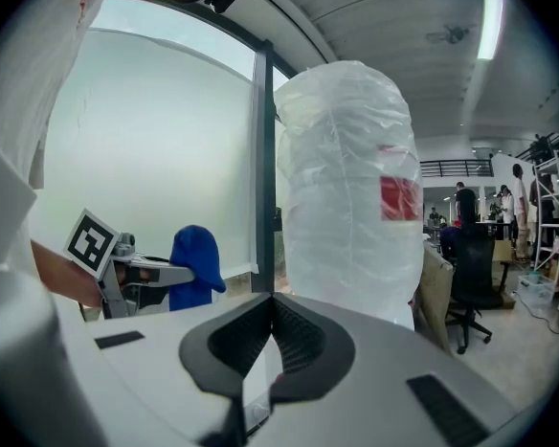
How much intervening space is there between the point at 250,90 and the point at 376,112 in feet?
3.309

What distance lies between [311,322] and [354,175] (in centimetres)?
15.5

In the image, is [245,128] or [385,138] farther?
[245,128]

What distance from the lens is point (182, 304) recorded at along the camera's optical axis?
192mm

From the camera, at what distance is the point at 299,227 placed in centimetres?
19.4

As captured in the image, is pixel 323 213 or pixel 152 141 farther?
pixel 152 141

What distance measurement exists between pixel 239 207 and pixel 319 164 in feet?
2.055

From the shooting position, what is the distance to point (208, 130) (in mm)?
608

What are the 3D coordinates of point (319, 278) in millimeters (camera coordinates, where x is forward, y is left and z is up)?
(179, -52, -71)

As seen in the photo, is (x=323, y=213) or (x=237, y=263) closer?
(x=323, y=213)

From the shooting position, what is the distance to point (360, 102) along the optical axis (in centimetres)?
14.1

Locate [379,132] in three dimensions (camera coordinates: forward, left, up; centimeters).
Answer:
(14.2, -12.4, 11.2)

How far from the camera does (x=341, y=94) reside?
14.8 centimetres

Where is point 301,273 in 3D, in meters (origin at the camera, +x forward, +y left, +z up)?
(0.196, -0.030, -0.070)

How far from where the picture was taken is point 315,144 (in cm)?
17.9

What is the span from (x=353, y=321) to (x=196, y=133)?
82.6 cm

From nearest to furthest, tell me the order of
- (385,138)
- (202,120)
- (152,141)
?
(385,138), (152,141), (202,120)

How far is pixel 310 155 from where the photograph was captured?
187 millimetres

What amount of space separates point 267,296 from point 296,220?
0.395 feet

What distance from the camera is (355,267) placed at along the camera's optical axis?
155 millimetres

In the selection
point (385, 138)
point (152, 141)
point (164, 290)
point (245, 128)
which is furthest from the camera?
point (245, 128)

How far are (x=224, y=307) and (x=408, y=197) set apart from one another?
0.219 m

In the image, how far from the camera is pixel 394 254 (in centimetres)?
14.5
